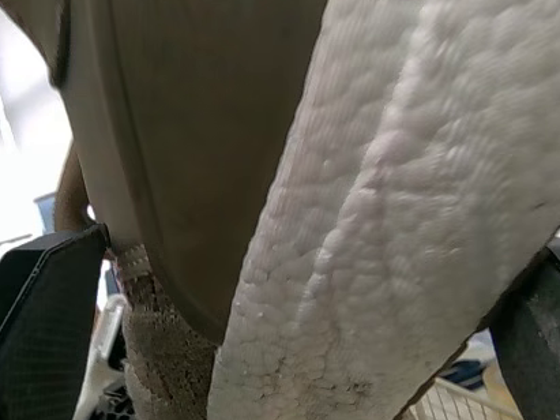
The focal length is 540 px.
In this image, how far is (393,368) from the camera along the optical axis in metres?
0.08

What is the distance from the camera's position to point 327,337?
78 mm

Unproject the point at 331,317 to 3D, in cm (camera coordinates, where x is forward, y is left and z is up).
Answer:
(7.6, -0.7, -1.5)

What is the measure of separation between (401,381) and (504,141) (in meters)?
0.04

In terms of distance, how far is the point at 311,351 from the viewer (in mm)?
80

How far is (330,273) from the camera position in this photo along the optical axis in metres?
0.07

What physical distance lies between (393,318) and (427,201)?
0.02 metres

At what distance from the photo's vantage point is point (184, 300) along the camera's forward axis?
0.10 meters

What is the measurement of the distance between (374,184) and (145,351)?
0.205 ft

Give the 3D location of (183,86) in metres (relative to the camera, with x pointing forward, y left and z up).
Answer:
(0.080, 0.015, 0.019)

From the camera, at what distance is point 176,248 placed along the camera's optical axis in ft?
0.29

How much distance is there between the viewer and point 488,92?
0.206 feet

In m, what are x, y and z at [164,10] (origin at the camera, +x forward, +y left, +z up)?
(0.076, 0.017, 0.029)

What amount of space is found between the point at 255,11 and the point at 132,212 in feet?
0.12

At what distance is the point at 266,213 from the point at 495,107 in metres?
0.03

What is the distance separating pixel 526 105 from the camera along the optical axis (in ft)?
0.21

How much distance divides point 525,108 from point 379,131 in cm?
1.7

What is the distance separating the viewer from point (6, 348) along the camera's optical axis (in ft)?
0.20
